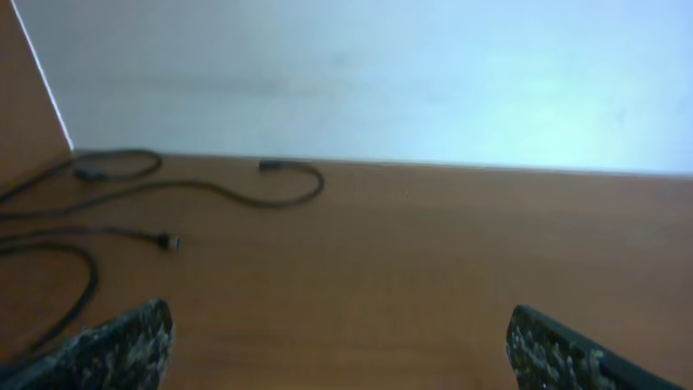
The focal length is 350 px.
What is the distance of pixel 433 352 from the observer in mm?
290

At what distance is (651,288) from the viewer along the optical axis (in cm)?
36.1

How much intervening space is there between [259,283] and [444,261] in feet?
0.664

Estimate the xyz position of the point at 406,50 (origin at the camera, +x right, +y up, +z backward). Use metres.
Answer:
(0.093, 0.228, -0.551)

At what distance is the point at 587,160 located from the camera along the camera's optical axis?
0.610 metres

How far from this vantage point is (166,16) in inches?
21.72

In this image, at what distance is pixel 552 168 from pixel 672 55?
22.6 cm

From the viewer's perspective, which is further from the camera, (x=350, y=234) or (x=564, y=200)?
(x=564, y=200)

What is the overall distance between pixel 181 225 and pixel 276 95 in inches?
10.79

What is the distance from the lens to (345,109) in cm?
60.1

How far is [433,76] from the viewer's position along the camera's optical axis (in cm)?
56.6

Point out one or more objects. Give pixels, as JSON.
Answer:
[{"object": "wavy cord", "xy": [322, 184]}]

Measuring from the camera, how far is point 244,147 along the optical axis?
25.48 inches

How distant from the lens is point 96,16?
1.834ft

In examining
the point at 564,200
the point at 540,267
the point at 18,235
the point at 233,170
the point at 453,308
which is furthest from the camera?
the point at 233,170

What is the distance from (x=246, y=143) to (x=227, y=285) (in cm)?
35.0

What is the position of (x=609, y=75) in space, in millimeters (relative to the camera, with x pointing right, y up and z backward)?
(409, 188, -543)

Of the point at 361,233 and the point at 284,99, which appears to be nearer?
the point at 361,233
